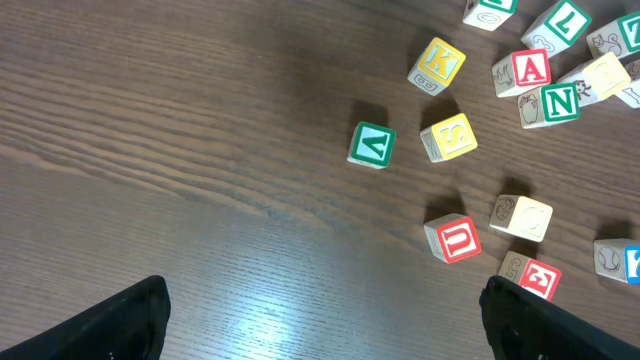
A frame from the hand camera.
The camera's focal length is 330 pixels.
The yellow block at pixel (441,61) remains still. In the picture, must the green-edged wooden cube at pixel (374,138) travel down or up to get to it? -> up
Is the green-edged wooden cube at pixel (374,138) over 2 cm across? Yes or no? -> yes
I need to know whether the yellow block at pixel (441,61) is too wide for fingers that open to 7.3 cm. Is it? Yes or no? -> no
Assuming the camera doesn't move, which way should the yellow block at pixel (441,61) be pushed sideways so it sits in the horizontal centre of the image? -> left
